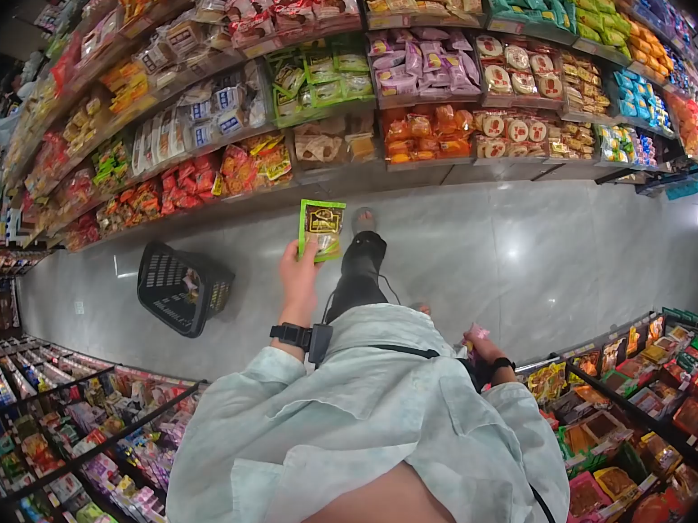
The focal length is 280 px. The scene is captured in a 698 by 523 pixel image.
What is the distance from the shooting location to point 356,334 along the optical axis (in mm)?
525

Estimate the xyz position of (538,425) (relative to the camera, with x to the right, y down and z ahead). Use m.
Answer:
(0.288, 0.248, 0.289)

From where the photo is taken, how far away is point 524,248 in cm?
129.5

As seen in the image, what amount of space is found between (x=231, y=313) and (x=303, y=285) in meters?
1.236

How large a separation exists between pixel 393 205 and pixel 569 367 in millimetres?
1348

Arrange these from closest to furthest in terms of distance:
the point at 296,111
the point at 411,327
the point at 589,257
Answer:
the point at 411,327, the point at 296,111, the point at 589,257

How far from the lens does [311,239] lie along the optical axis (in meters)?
0.526

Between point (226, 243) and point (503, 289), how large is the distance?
1.584 meters

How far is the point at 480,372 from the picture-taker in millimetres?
565

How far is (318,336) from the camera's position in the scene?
1.496 ft

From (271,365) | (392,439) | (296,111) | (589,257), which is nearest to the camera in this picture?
(392,439)

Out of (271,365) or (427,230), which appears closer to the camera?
(271,365)

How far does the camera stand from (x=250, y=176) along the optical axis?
877 mm

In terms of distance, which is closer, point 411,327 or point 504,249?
point 411,327

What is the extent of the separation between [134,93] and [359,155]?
0.829 metres

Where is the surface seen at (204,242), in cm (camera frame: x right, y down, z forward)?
(-88.6, -11.9, 153.3)

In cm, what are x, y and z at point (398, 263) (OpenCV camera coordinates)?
(25.9, 1.1, 144.4)

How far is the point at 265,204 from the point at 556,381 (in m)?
1.808

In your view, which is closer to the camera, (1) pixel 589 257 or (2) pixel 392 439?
(2) pixel 392 439

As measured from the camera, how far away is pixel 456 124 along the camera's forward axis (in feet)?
2.279

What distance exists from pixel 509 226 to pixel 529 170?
0.337m

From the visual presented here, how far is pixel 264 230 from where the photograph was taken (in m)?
1.508

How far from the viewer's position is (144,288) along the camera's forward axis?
4.145ft
